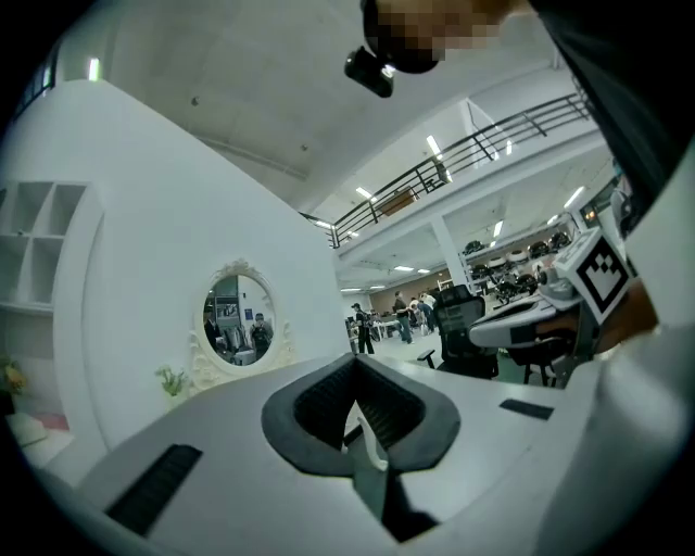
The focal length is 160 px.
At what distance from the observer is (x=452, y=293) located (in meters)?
1.44

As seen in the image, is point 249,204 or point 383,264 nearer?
point 249,204

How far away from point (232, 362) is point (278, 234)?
38.79 inches

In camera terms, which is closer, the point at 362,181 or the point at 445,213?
the point at 445,213

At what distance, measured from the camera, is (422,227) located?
2.87 m

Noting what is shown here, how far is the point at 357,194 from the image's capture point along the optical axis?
17.283 feet

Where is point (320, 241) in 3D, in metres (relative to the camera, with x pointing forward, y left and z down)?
(1.645, 0.302, -0.374)

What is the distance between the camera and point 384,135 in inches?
136.97

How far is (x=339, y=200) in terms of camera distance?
212.20 inches

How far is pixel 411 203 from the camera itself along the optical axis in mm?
2825

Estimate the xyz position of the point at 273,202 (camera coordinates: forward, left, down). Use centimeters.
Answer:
(132.2, 69.6, -68.1)

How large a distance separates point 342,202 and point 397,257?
2.83 metres

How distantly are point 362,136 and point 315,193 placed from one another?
231.6cm

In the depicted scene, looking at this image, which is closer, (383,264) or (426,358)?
(426,358)

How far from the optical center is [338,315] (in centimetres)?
148.9

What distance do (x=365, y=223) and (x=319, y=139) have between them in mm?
2653

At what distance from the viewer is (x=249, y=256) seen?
1.00 m

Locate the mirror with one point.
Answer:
(237, 318)
